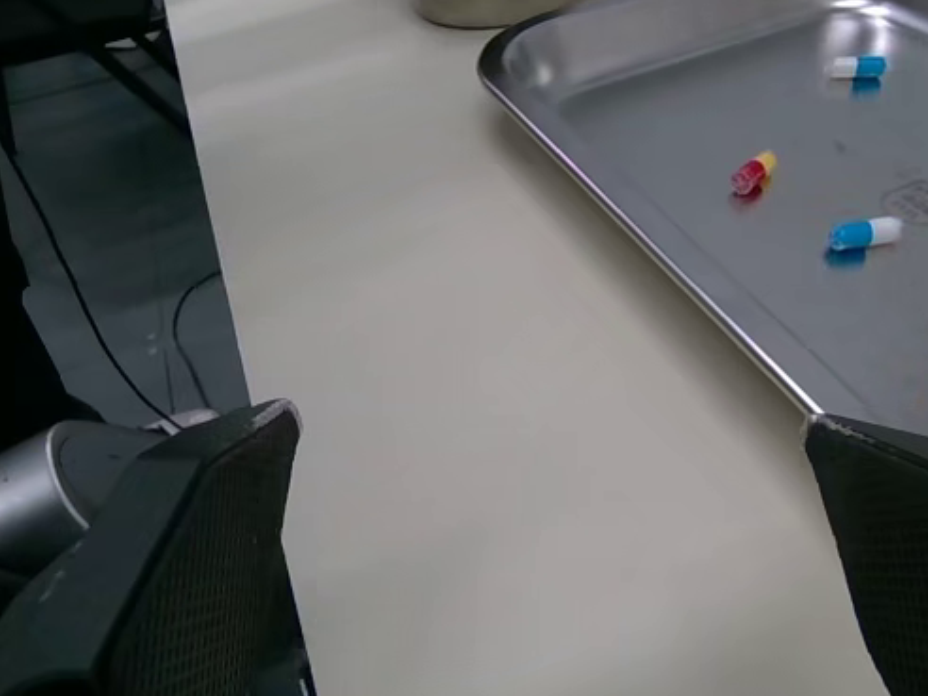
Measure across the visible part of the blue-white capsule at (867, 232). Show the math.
Physical span ≈ 2.2 cm
Opposite edges: (829, 238), (902, 228)
Span in the image = sqrt((902 - 829)^2 + (238 - 228)^2) = 74 px
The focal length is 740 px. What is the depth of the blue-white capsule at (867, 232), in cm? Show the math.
Distance from the camera = focal length * physical span / span in the image = 740 * 2.2 / 74 = 22.0 cm
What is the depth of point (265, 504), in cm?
8.8
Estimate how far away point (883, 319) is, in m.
0.20
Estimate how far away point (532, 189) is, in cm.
25.6
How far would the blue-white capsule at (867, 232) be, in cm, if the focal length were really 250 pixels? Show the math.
Distance from the camera = focal length * physical span / span in the image = 250 * 2.2 / 74 = 7.4 cm
